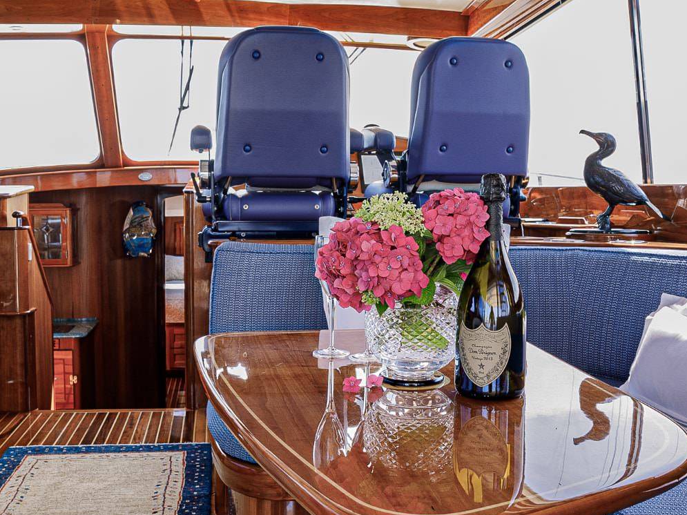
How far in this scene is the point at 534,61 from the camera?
151 inches

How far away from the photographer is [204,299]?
266 centimetres

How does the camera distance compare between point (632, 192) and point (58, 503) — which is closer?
point (58, 503)

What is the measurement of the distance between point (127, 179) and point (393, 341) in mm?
3928

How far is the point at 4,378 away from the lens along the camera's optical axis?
283 centimetres

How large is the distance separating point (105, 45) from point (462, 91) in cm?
264

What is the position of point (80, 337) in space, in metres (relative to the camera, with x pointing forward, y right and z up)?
(4.38, -1.81, -0.55)

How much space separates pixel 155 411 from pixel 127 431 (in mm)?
245

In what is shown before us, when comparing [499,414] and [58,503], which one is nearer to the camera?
[499,414]

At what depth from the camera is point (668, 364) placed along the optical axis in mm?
1422

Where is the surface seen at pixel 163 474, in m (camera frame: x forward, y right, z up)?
(2.08, -0.58, -0.70)

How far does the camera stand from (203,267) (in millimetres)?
2662

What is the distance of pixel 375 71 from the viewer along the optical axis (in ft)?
15.3

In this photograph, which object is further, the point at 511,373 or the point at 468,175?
the point at 468,175

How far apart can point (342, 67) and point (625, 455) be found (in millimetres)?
1739

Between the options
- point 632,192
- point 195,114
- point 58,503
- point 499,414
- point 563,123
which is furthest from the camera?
point 195,114

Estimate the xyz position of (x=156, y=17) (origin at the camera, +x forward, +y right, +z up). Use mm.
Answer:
(3882, -1140, 1462)

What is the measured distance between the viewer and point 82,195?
458cm

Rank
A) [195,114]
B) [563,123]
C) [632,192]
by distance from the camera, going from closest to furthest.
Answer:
[632,192], [563,123], [195,114]

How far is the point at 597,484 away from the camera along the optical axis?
67cm

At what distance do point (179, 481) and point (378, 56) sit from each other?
3.43 m

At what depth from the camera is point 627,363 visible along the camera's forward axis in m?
1.74

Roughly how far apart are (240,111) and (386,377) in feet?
4.56
